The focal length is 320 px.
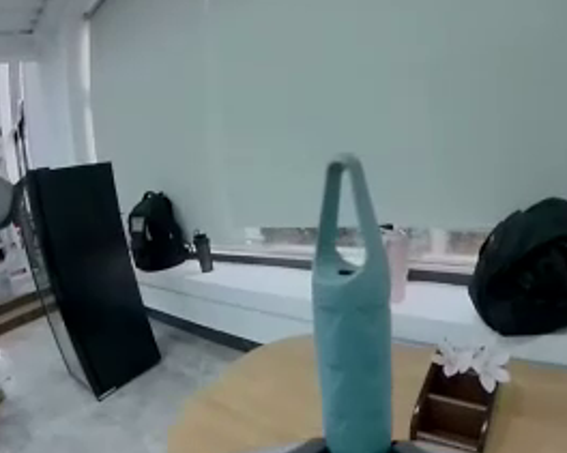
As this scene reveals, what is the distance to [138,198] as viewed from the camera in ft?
8.076

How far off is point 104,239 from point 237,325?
77.5 centimetres

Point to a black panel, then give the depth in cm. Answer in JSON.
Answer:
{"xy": [89, 269], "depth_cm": 147.9}

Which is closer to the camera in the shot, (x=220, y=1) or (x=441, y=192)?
(x=441, y=192)

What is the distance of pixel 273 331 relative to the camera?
1.447m

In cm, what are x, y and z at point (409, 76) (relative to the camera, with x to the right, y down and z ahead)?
(39.6, -52.0, 101.5)

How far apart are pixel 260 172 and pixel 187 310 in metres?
0.971

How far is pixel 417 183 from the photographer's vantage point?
1.066 m

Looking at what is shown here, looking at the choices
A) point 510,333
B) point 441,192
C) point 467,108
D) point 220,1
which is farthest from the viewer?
point 220,1

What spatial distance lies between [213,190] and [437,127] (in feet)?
3.994

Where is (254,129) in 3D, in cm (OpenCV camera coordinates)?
(-13.9, -44.3, 152.7)

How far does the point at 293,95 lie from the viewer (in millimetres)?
1344

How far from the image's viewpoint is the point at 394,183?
3.692 feet

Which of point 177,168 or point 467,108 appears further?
point 177,168

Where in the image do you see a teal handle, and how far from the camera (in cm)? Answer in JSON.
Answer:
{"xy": [351, 346], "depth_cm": 8.5}

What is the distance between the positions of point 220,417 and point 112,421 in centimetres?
109.5

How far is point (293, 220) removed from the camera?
4.874ft

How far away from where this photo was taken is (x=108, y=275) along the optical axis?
155.9 centimetres

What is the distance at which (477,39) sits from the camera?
33.33 inches
